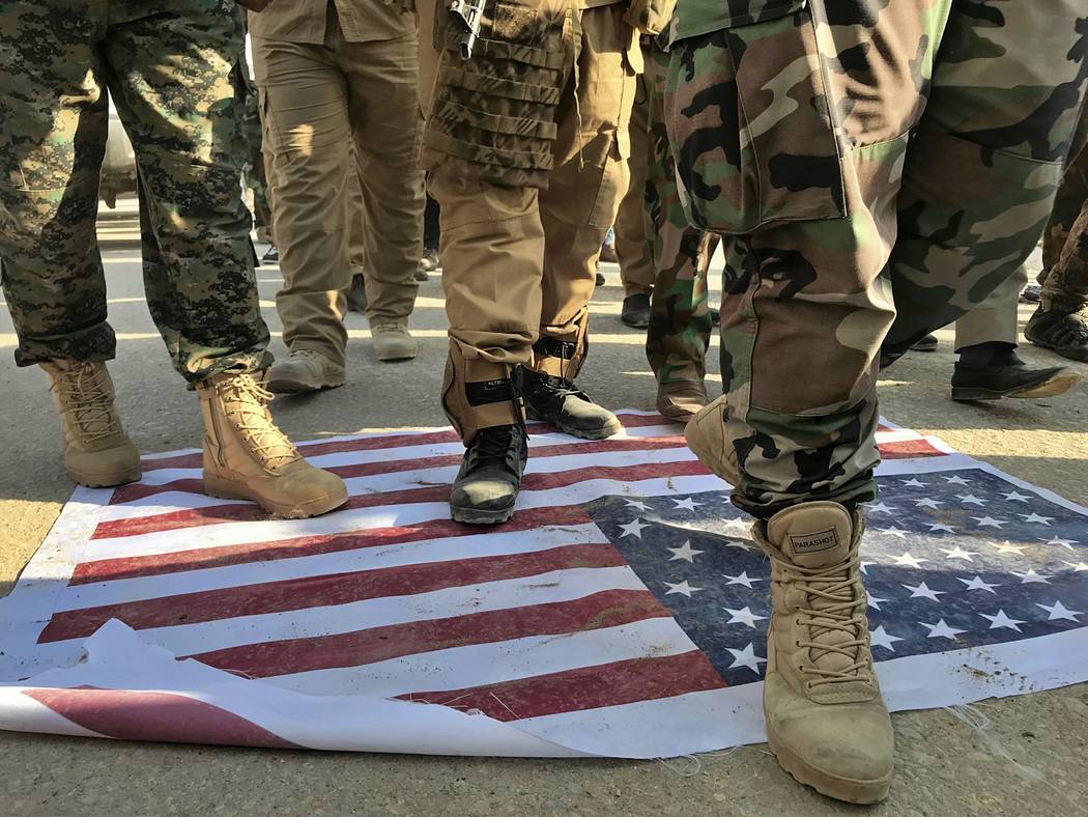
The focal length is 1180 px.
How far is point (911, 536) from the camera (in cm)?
177.5
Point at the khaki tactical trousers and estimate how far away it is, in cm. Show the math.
Location: (322, 179)
Edge pixels: (335, 26), (342, 363)
Size in pixels = √((342 − 335)² + (363 − 26)²) = 337 px
Physical size ≈ 71.3 cm
Depth = focal length × physical size ÷ size in pixels = 1180 × 71.3 ÷ 337 = 249.7 cm
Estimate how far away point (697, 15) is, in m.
1.34
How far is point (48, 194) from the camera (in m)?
1.77
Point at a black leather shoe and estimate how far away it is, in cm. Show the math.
Location: (1009, 382)
Edge pixels: (952, 383), (1080, 379)
Size in pixels = √((1080 − 952)² + (383 − 379)²) = 128 px
Physical size ≈ 25.0 cm
Depth = focal length × physical size ÷ size in pixels = 1180 × 25.0 ÷ 128 = 230.5 cm
